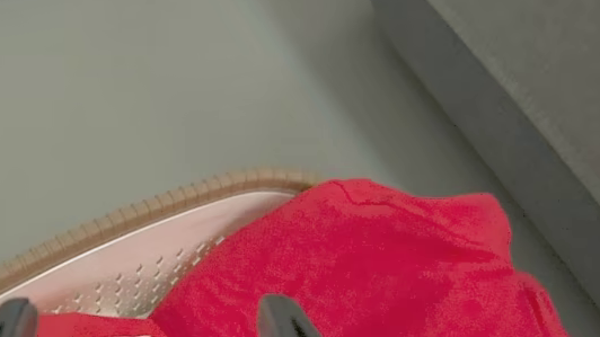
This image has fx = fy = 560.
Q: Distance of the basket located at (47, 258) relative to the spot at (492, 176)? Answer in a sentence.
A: In the real scene, the spot at (492, 176) and the basket located at (47, 258) are separated by 0.39 m, point to point.
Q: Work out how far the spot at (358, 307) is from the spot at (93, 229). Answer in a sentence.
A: The 3D distance between the spot at (358, 307) and the spot at (93, 229) comes to 0.13 m.
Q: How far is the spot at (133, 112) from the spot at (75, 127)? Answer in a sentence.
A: From the spot at (133, 112) to the spot at (75, 127) it is 0.05 m.
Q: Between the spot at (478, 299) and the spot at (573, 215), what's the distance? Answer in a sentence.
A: The Euclidean distance from the spot at (478, 299) to the spot at (573, 215) measures 0.22 m.
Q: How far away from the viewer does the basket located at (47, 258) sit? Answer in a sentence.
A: The basket located at (47, 258) is at a depth of 0.23 m.
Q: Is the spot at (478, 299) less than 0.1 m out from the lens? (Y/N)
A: N.
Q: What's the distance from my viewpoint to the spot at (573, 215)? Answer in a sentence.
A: The z-distance from the camera to the spot at (573, 215) is 0.44 m.
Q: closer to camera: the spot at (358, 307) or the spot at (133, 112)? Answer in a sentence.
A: Weighing the spot at (358, 307) against the spot at (133, 112) for camera distance, the nearer is the spot at (358, 307).
